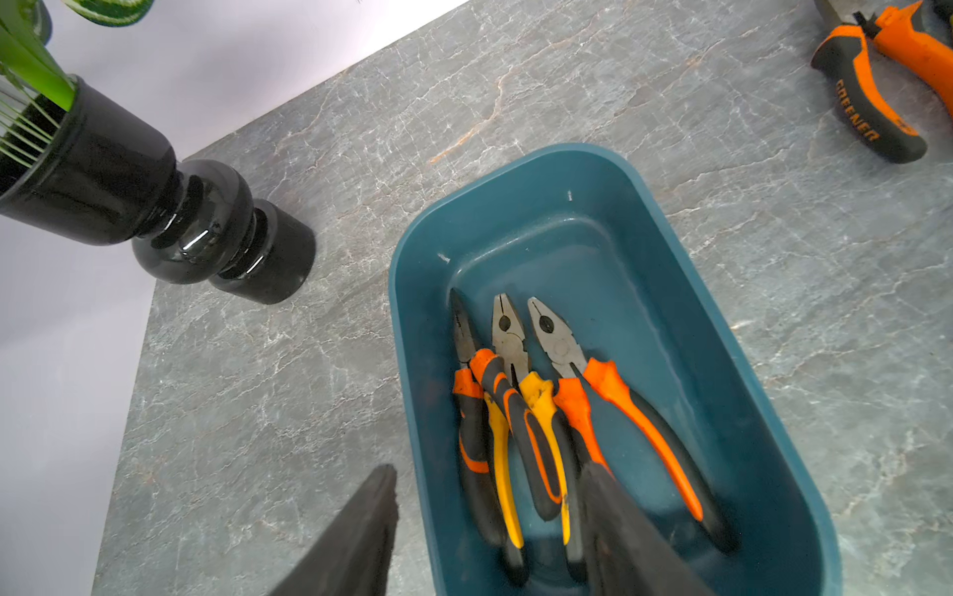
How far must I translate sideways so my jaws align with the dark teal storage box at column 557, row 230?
The arm's lateral step to align the jaws with the dark teal storage box at column 557, row 230 is 60 millimeters to the right.
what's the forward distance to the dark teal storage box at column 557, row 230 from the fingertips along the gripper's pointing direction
The forward distance from the fingertips along the tool axis to the dark teal storage box at column 557, row 230 is 193 millimeters.
